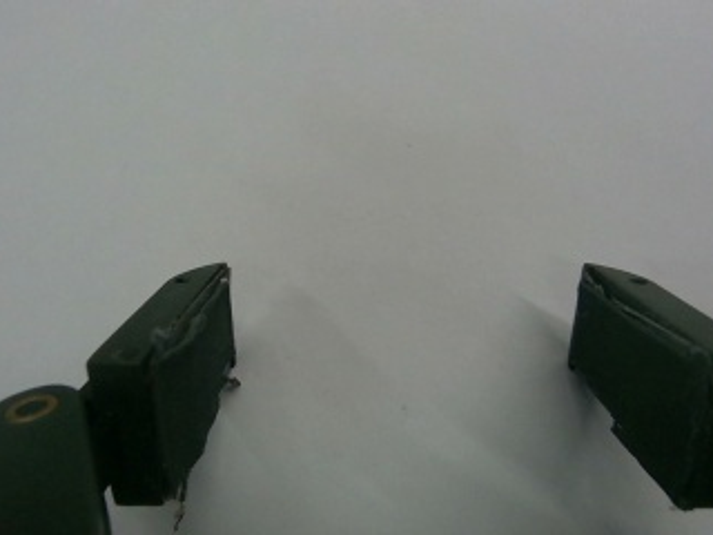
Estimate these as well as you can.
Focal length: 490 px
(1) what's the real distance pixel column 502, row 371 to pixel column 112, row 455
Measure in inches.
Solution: About 3.1 in, straight-line.
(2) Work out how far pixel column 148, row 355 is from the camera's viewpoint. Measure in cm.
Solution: Close to 6.1 cm.
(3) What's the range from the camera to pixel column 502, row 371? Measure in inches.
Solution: It's 4.3 in away.
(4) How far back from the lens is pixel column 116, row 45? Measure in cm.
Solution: Estimated at 16.2 cm.
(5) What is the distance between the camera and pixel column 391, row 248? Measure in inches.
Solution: 4.8 in.
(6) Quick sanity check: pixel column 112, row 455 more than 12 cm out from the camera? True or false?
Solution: False
